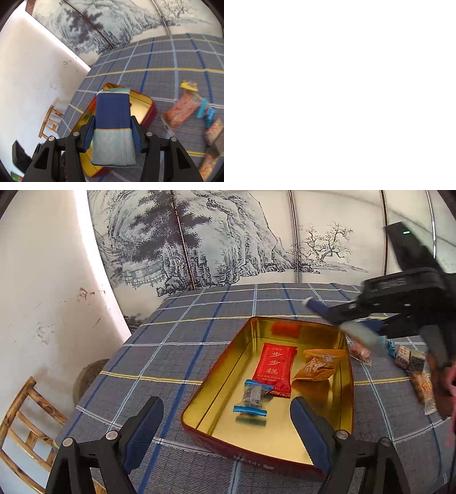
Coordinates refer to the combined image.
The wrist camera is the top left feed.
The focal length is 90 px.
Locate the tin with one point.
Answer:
(147, 103)

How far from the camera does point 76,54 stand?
2.981ft

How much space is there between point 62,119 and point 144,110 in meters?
0.468

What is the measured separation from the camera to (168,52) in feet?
0.814

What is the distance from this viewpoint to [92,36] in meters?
0.626

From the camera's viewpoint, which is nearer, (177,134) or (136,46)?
(177,134)

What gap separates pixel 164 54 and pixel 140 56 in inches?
4.45

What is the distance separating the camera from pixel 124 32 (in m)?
0.522

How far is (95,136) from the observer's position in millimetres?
98

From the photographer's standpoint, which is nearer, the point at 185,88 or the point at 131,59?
the point at 185,88

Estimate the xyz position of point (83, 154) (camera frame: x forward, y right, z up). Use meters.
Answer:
(0.206, -0.088, -0.182)

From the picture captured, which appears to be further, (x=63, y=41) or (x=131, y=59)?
(x=63, y=41)

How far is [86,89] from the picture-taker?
45.0 cm

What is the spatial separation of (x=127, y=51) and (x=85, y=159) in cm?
51.2

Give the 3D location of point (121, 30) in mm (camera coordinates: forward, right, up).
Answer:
(508, 66, 481)

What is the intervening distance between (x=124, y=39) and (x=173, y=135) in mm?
686

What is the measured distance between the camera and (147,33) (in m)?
0.457

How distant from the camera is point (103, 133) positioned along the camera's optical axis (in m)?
0.099
